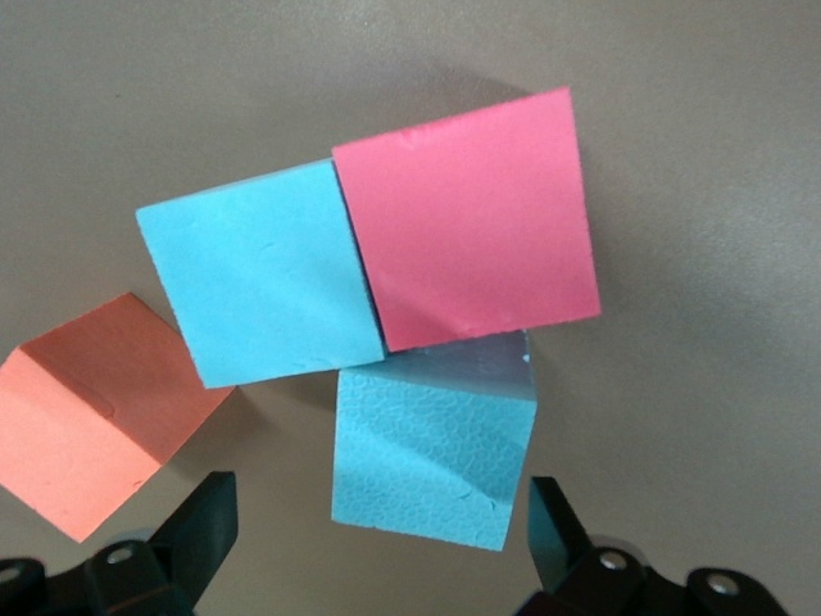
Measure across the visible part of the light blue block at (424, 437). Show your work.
Real size ≈ 6.0 cm
Opposite edges: (334, 433), (529, 443)
Size in pixels = √((529 - 334)² + (443 - 433)²) = 195 px
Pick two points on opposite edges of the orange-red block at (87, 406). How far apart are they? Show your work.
Real size ≈ 6.1 cm
Opposite edges: (25, 343), (153, 474)
Size in pixels = √((153 - 25)² + (474 - 343)²) = 183 px
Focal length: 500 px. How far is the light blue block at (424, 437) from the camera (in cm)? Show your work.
Depth = focal length × real size / size in pixels = 500 × 6.0 / 195 = 15.4 cm
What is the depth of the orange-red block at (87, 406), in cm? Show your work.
Depth = focal length × real size / size in pixels = 500 × 6.1 / 183 = 16.7 cm
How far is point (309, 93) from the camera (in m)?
0.18
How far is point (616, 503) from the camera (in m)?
0.23
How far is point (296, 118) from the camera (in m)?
0.18
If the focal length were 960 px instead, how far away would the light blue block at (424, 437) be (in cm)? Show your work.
Depth = focal length × real size / size in pixels = 960 × 6.0 / 195 = 29.5 cm
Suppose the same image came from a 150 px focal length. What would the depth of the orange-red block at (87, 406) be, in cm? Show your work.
Depth = focal length × real size / size in pixels = 150 × 6.1 / 183 = 5.0 cm
